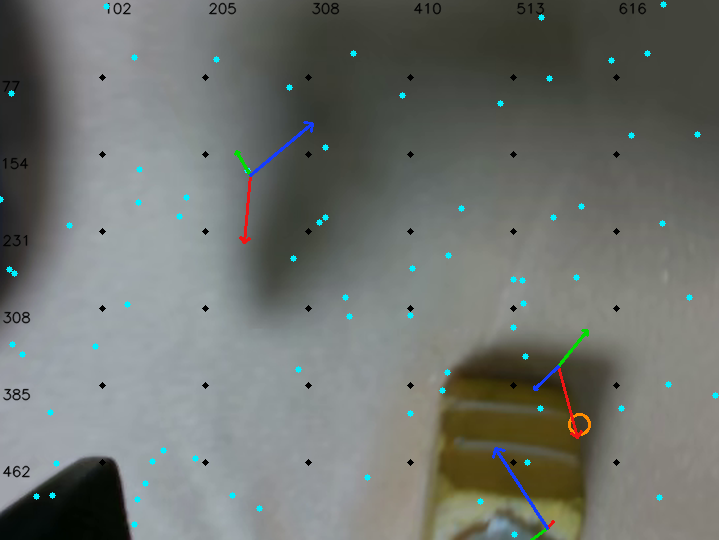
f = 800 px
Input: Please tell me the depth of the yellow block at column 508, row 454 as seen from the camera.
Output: 14.0 cm from the camera.
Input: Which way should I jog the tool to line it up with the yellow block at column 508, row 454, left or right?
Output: Looks like right.
